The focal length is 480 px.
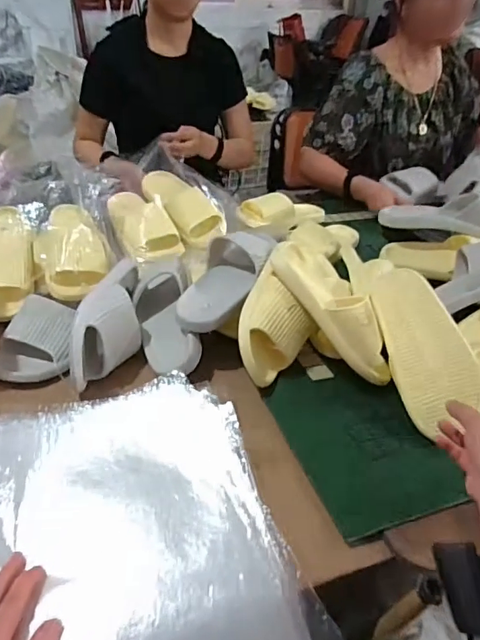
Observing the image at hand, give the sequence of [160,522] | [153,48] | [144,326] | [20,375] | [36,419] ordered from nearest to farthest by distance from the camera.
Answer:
[160,522], [36,419], [20,375], [144,326], [153,48]

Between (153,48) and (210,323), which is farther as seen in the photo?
(153,48)

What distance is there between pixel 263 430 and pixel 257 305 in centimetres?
18.0

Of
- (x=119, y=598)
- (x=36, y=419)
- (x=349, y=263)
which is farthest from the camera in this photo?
(x=349, y=263)

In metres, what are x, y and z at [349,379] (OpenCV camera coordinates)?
(0.168, 0.092, 0.744)

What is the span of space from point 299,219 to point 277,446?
55.8 centimetres

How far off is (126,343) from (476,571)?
0.515 meters

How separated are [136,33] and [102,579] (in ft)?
4.126

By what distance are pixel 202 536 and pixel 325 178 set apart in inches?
43.88

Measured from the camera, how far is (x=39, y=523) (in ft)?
1.630

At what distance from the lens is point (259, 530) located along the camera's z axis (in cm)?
50.6

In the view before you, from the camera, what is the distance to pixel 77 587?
1.491 ft

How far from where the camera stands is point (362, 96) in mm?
1365

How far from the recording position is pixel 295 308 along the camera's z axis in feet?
2.370

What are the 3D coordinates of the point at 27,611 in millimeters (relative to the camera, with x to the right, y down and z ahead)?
(-193, 265, 429)

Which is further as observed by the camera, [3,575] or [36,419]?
[36,419]

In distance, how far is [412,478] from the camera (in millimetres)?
600

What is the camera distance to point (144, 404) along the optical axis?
24.00 inches

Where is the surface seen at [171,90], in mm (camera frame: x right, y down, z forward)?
(-188, -629, 1334)

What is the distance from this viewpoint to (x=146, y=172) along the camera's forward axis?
46.10 inches

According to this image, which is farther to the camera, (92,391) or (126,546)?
(92,391)

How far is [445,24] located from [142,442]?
1335 millimetres

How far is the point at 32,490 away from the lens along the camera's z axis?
0.515 m
